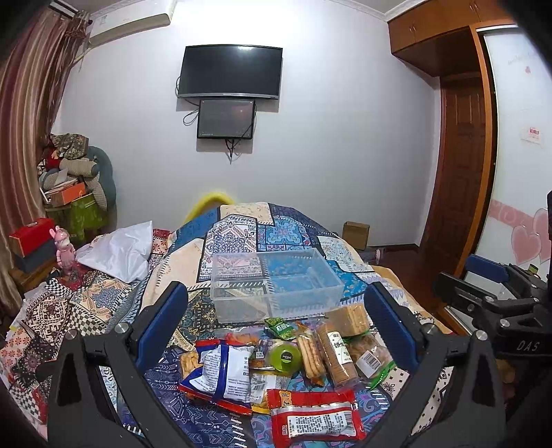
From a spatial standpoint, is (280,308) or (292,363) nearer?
(292,363)

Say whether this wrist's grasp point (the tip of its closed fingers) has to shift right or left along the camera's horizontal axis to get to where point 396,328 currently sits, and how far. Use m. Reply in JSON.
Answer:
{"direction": "right", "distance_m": 0.052}

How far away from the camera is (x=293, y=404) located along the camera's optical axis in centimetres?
18.9

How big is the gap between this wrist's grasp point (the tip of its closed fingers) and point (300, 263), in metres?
0.476

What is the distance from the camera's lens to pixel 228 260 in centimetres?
58.2

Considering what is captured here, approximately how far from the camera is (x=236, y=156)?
1484mm

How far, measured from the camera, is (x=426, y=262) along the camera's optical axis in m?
1.876

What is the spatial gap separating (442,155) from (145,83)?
280.1cm

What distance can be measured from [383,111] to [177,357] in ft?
6.773

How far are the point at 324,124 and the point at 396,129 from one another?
74.2cm

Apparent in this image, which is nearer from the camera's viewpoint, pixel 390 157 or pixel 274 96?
pixel 274 96

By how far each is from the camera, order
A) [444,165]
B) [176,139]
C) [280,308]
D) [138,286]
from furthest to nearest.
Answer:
[444,165], [176,139], [138,286], [280,308]

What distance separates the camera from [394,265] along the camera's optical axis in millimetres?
1847

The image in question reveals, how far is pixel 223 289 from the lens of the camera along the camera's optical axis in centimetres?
46.8

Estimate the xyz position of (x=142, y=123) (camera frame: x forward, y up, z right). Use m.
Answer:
(1.253, 0.761, -1.026)

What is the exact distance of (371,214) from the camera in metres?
1.857

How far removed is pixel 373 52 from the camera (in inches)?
51.72

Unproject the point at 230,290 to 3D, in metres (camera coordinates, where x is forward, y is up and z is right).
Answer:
(0.469, -0.158, -0.107)

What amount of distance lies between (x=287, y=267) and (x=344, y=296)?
18.0cm

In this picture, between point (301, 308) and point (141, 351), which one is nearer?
point (141, 351)

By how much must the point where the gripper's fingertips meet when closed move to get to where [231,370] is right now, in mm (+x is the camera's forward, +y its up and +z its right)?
(75, -142, -54)

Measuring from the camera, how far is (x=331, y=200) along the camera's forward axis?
1.736 meters

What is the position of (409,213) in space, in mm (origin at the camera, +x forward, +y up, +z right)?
(1939, 102, 1414)

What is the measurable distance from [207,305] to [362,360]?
319 millimetres

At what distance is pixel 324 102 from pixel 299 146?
42.5 centimetres

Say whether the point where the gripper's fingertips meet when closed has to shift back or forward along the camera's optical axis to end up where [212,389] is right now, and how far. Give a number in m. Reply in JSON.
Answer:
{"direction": "forward", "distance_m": 0.048}

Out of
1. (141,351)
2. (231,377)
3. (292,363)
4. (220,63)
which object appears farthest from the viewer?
(220,63)
